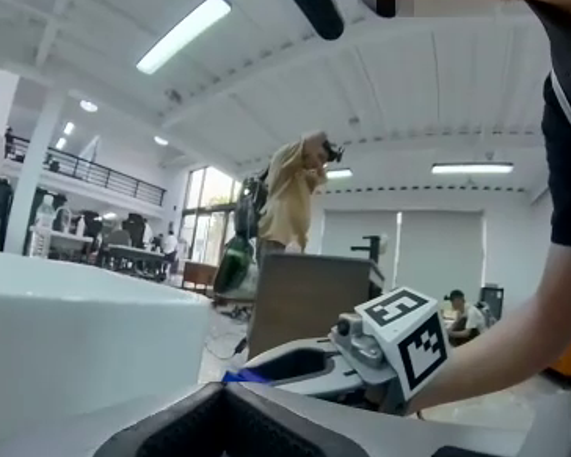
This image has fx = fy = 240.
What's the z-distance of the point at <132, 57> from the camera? 6.9 feet
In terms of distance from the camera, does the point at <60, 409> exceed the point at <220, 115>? nope
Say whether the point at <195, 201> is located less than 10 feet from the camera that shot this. nope
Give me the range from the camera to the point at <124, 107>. 8.7 feet
